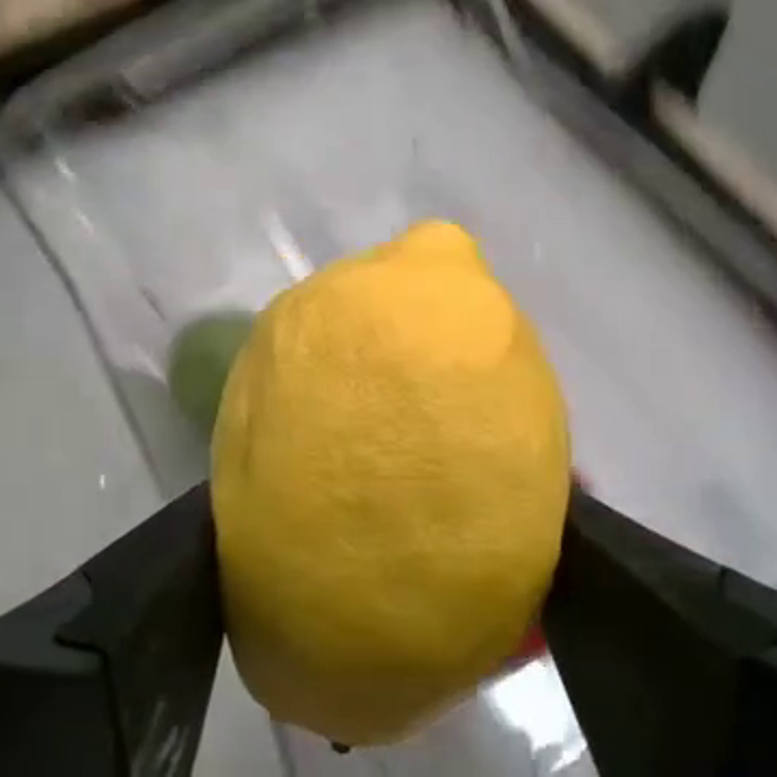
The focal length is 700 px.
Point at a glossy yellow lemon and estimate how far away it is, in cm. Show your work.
Pixel: (391, 501)
Edges: (213, 504), (571, 464)
Apparent size = sqrt((571 - 213)**2 + (504 - 464)**2) = 360 px
True size ~ 4.5 cm
Depth = focal length * true size / apparent size = 700 * 4.5 / 360 = 8.8 cm
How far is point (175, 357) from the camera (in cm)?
26.1
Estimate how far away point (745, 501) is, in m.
0.244
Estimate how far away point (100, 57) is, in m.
0.398
